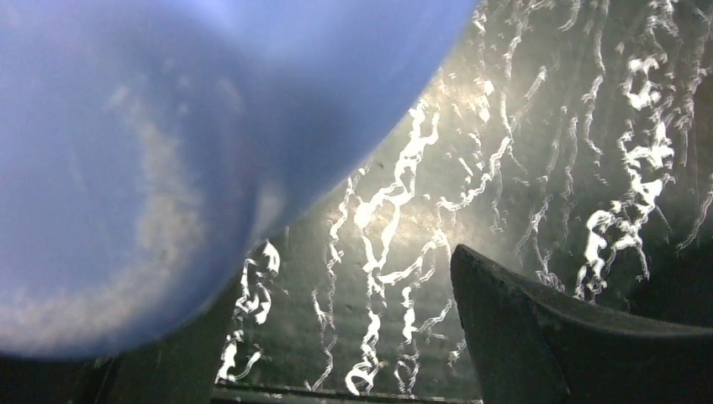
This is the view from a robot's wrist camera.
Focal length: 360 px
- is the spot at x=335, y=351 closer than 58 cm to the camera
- yes
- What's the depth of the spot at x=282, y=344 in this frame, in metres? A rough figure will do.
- 0.34 m
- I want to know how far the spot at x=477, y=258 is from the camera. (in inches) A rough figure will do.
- 5 in
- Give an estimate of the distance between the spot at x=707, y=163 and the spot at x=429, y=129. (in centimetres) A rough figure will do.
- 26 cm
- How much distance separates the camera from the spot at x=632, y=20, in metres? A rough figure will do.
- 0.29 m
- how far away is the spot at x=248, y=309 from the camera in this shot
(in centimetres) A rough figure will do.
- 33 cm
